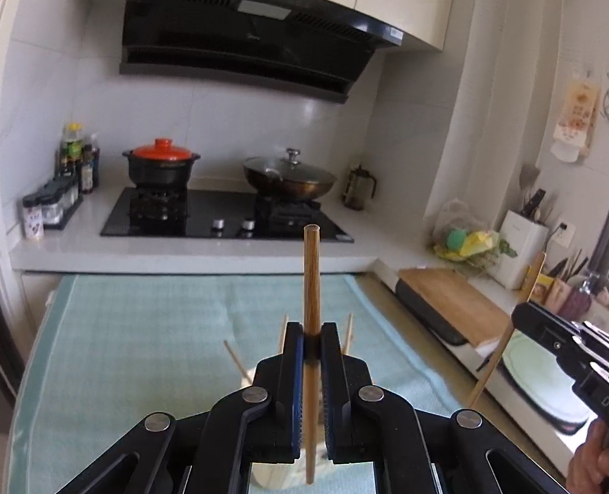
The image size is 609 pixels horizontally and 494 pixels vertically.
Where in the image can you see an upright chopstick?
(311, 281)

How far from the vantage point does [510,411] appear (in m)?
0.475

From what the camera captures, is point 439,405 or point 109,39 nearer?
point 439,405

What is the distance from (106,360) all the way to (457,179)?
46.19 inches

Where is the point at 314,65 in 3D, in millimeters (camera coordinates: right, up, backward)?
(34, 670, -1029)

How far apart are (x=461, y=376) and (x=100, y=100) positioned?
1.430 meters

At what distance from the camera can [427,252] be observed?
106.5cm

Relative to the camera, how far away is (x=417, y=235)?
1.098m

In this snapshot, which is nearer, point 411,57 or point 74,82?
point 74,82

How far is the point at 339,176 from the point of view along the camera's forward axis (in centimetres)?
143.5

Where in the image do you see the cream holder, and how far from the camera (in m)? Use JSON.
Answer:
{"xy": [271, 475], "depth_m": 0.304}

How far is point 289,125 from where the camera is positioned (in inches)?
49.41

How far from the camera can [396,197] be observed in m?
1.206

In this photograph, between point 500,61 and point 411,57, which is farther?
point 411,57

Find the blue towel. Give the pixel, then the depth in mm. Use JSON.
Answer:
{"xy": [131, 347], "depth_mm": 496}

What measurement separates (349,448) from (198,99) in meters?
1.252

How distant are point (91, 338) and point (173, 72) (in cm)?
90.1

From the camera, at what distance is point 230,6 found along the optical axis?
2.473 ft

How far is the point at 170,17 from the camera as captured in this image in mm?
739

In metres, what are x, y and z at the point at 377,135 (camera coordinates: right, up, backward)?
(0.320, 0.490, -1.306)
